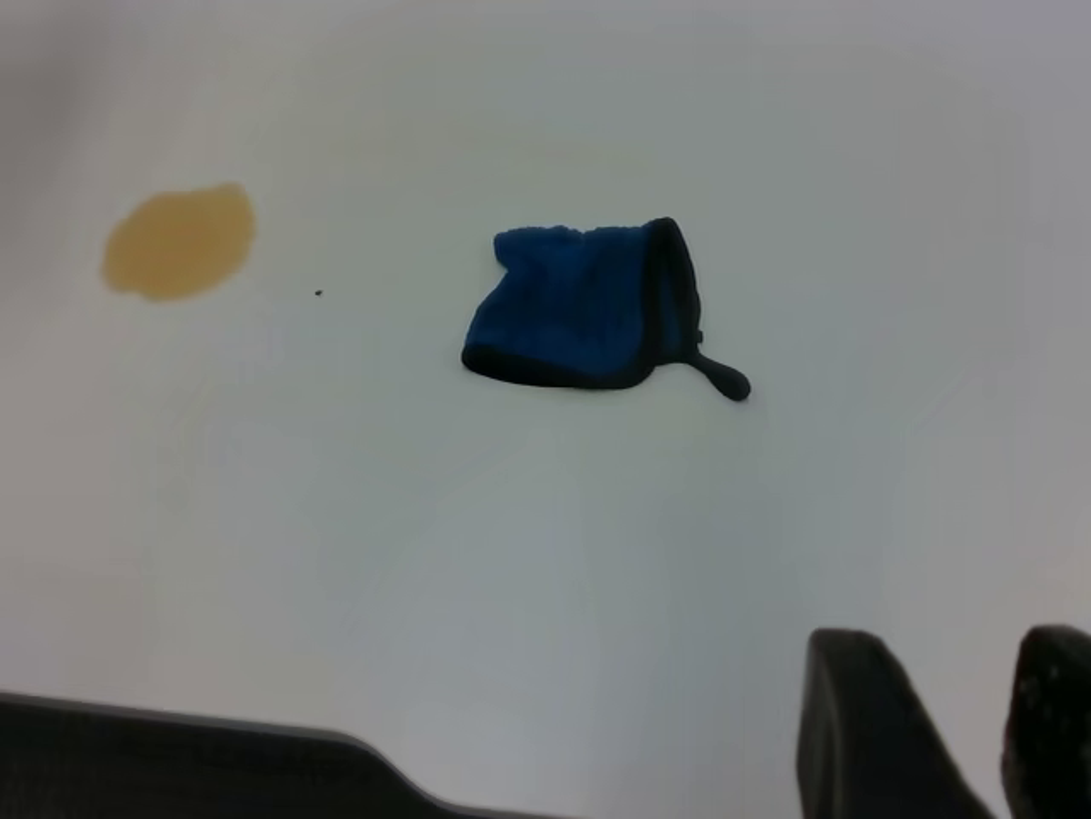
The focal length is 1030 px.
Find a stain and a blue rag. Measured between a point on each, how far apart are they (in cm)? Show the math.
Stain: at (179, 246), depth: about 61.2 cm
Blue rag: at (592, 307), depth: about 58.0 cm
Difference across the image: about 24.3 cm
Depth difference = 61.2 - 58.0 = 3.2 cm
Straight-line distance = sqrt(difference across the image^2 + depth difference^2) = sqrt(24.3^2 + 3.2^2) = 24.5 cm
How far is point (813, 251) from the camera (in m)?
0.607
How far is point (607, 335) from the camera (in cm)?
56.9
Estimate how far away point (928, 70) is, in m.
0.689
